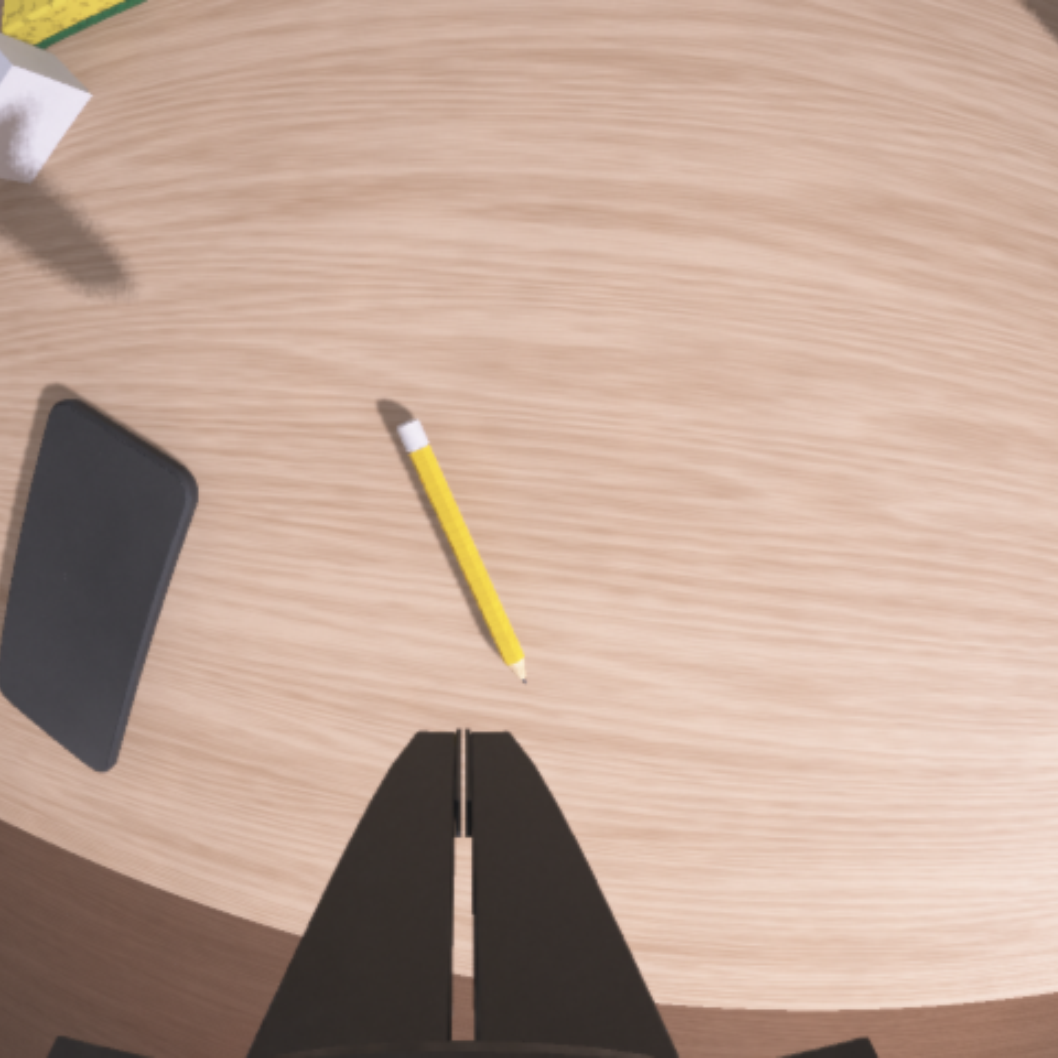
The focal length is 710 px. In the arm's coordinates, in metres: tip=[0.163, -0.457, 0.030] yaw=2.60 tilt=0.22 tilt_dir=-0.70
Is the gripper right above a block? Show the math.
Block: pixel (1, 106)
Where the gripper would land: (529, 585)
Error right in the image ≈ -0.185 m
Error up in the image ≈ 0.175 m
Image right, in the arm's axes = (cos(yaw), sin(yaw)) = (cos(2.60), sin(2.60)) = (-0.857, 0.516)
Image up, in the arm's axes = (-sin(yaw), cos(yaw)) = (-0.516, -0.857)
Move = error right * image right + error up * image up = -0.185 * (-0.857, 0.516) + 0.175 * (-0.516, -0.857) = (0.068, -0.245) m
Target = tip + move = (0.163, -0.457) + (0.068, -0.245) = (0.231, -0.702) m
Distance to move = sqrt(0.068^2 + (-0.245)^2) = 0.254 m
Lined up (within 0.02 m)? 0.254 >= 0.02, so no
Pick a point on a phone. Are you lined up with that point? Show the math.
Phone: pixel (91, 578)
Where the gripper would land: (529, 585)
Error right in the image ≈ -0.173 m
Error up in the image ≈ -0.009 m
Image right, in the arm's axes = (cos(yaw), sin(yaw)) = (cos(2.60), sin(2.60)) = (-0.857, 0.516)
Image up, in the arm's axes = (-sin(yaw), cos(yaw)) = (-0.516, -0.857)
Move = error right * image right + error up * image up = -0.173 * (-0.857, 0.516) + (-0.009) * (-0.516, -0.857) = (0.153, -0.082) m
Target = tip + move = (0.163, -0.457) + (0.153, -0.082) = (0.316, -0.539) m
Distance to move = sqrt(0.153^2 + (-0.082)^2) = 0.174 m
Lined up (within 0.02 m)? 0.174 >= 0.02, so no
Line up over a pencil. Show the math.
Pencil: pixel (461, 545)
Where the gripper would land: (529, 585)
Error right in the image ≈ -0.021 m
Error up in the image ≈ 0.013 m
Image right, in the arm's axes = (cos(yaw), sin(yaw)) = (cos(2.60), sin(2.60)) = (-0.857, 0.516)
Image up, in the arm's axes = (-sin(yaw), cos(yaw)) = (-0.516, -0.857)
Move = error right * image right + error up * image up = -0.021 * (-0.857, 0.516) + 0.013 * (-0.516, -0.857) = (0.011, -0.022) m
Target = tip + move = (0.163, -0.457) + (0.011, -0.022) = (0.174, -0.479) m
Distance to move = sqrt(0.011^2 + (-0.022)^2) = 0.025 m
Already lined up (within 0.02 m)? 0.025 >= 0.02, so no
